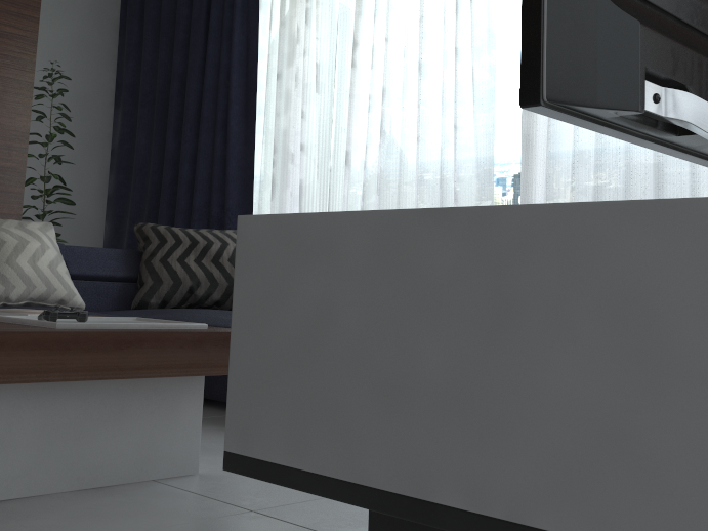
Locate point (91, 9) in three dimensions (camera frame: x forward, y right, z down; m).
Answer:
(6.41, -1.92, -1.86)

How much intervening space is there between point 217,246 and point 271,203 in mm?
993

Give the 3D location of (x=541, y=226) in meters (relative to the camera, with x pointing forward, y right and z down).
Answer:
(0.55, 0.11, -0.02)

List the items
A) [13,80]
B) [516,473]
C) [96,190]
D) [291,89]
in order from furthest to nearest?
1. [96,190]
2. [291,89]
3. [13,80]
4. [516,473]

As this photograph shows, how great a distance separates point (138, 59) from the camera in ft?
21.1

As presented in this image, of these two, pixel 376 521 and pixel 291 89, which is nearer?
pixel 376 521

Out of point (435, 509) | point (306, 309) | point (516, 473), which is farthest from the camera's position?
point (306, 309)

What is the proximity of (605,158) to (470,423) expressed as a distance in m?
3.51

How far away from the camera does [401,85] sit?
15.8ft

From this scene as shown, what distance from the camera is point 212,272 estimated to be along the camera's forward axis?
4.36m

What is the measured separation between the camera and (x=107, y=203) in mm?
6542

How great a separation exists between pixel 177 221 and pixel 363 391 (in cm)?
537

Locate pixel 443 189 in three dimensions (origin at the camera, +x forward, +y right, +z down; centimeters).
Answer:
(455, 45, -38)

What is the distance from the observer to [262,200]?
549 centimetres

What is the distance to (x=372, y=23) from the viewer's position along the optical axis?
5.00 meters

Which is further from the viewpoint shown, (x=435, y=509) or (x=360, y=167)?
(x=360, y=167)

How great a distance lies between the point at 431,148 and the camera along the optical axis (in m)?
4.64

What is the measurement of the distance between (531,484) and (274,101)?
513cm

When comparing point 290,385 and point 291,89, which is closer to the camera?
point 290,385

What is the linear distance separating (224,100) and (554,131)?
2442 mm

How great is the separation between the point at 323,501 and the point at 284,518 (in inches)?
6.8

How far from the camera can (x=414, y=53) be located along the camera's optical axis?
4.76 metres

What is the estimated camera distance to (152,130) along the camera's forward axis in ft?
20.5
